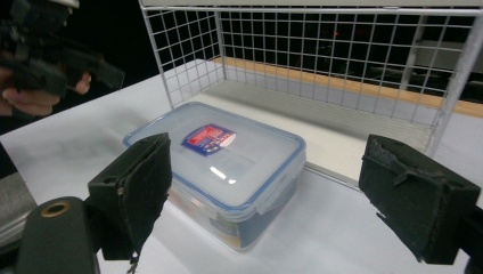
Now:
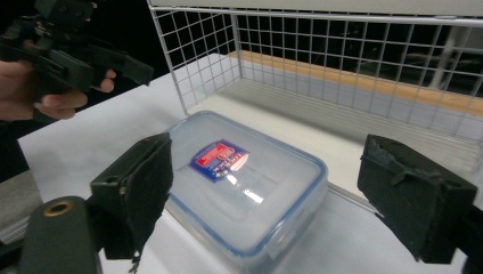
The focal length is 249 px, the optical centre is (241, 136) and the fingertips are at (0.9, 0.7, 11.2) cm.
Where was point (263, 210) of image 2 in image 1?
[250, 176]
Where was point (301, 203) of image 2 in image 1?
[283, 170]
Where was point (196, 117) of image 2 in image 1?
[185, 107]
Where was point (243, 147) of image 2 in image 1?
[230, 129]
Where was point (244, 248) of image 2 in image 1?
[234, 205]
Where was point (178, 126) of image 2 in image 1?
[167, 115]
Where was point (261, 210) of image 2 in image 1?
[248, 176]
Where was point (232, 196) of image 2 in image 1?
[222, 167]
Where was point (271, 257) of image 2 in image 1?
[259, 213]
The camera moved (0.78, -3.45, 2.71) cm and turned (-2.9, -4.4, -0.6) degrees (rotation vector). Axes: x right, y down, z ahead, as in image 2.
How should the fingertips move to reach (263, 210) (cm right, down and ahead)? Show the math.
Same point in image 1: (250, 176)
Lens distortion: small
Corrected for the turn = (250, 176) rotated by (2.9, 4.4, 0.6) degrees = (269, 164)
Shift in y = 164 - 210 = -46 px
Pixels from centre = 164 - 136 = 28 px
Depth = (focal length * move down - pixels from centre * move ahead) / shift = (249 * (-3.45) - 28 * 2.71) / (-46) = (-859.05 - 75.88) / (-46) = -934.93 / (-46) = 20.3 cm
Right of the camera = (x - centre x) * depth / focal length = (263 - 241) * 20.3 / 249 = 1.8 cm
Down from the camera = (y - centre y) * depth / focal length = (210 - 136) * 20.3 / 249 = 6.0 cm
Offset = (right, down, depth) - fingertips = (1.8, 6.0, 20.3) - (0.9, 0.7, 11.2) = (0.9, 5.3, 9.1) cm
If I closed now, would that point be between the fingertips? no
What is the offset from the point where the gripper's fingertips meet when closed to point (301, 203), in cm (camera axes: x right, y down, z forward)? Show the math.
Same point in image 1: (283, 170)
Lens distortion: small
Corrected for the turn = (283, 170) rotated by (2.9, 4.4, 0.6) degrees = (302, 158)
Shift in y = 158 - 203 = -45 px
Pixels from centre = 158 - 136 = 22 px
Depth = (focal length * move down - pixels from centre * move ahead) / shift = (249 * (-3.45) - 22 * 2.71) / (-45) = (-859.05 - 59.62) / (-45) = -918.67 / (-45) = 20.4 cm
Right of the camera = (x - centre x) * depth / focal length = (301 - 241) * 20.4 / 249 = 4.9 cm
Down from the camera = (y - centre y) * depth / focal length = (203 - 136) * 20.4 / 249 = 5.5 cm
Offset = (right, down, depth) - fingertips = (4.9, 5.5, 20.4) - (0.9, 0.7, 11.2) = (4.0, 4.8, 9.2) cm
If I closed now, would that point be between the fingertips? no
